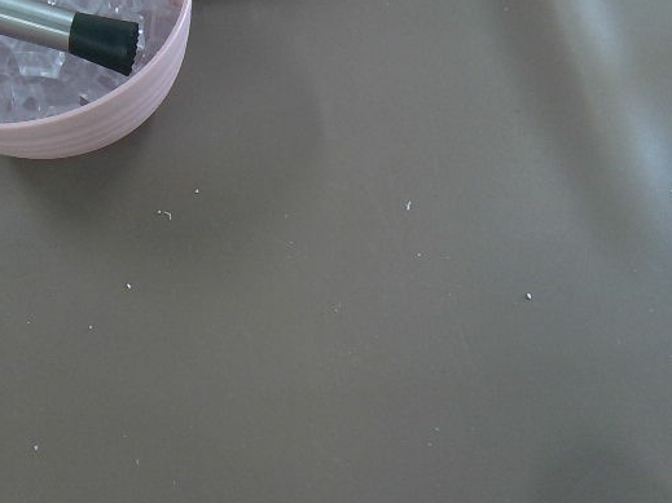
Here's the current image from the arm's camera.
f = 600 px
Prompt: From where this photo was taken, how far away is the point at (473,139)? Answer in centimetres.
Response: 44.5 centimetres

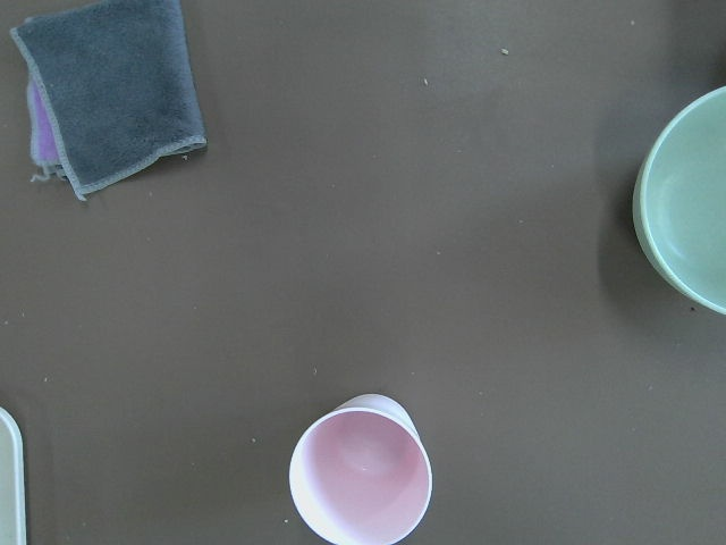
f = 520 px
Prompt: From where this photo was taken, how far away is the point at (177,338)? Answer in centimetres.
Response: 37.9 centimetres

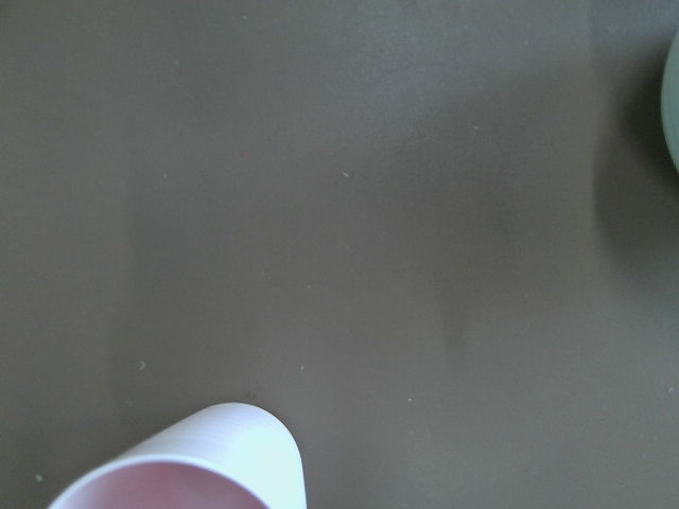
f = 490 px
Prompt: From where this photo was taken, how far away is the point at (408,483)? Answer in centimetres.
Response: 20.9 centimetres

